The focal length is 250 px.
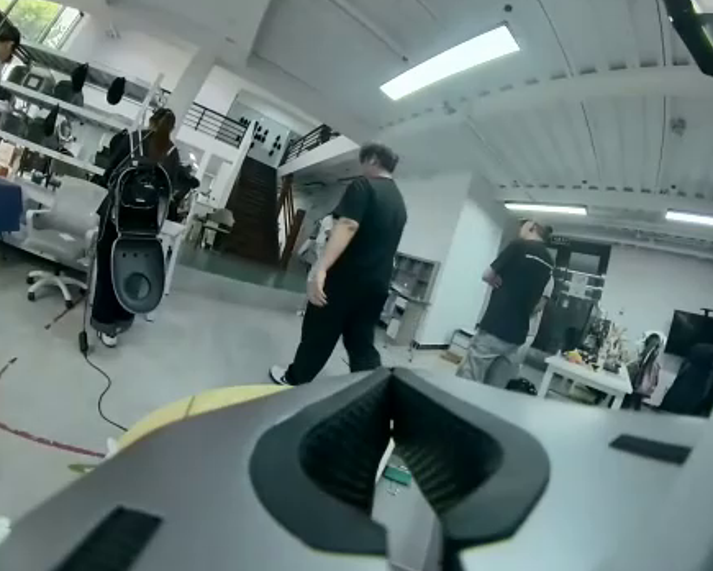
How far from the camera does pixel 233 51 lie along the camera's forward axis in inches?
76.52

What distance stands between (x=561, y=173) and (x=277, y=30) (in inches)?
148.42

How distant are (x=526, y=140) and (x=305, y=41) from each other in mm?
2655

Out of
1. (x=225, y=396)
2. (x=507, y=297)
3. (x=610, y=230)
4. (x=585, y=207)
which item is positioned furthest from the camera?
(x=610, y=230)

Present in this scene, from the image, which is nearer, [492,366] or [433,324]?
[492,366]

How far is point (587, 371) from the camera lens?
49.19 inches

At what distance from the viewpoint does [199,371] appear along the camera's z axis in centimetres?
157.2

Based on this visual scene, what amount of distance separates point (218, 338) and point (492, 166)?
3.965 meters

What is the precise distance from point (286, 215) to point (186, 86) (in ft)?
11.664

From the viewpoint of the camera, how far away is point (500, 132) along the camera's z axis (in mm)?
2157

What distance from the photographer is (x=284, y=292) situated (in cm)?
342.1

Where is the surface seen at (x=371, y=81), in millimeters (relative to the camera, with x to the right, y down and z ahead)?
(112, -2199, 2113)

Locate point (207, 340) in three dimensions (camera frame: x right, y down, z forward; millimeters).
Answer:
(-1274, 495, 1991)

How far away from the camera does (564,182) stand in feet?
8.253

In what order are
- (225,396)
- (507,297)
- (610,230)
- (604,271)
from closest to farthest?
1. (225,396)
2. (507,297)
3. (610,230)
4. (604,271)

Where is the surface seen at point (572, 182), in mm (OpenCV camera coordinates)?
(2944, -1314, 2414)

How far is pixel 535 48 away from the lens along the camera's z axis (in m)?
0.992

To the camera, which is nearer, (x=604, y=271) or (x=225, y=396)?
(x=225, y=396)

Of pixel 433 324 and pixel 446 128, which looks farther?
pixel 433 324

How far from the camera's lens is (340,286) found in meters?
1.399

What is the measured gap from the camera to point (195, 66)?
72.42 inches

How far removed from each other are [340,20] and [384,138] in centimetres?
173.6

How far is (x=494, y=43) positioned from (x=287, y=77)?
2.522 m
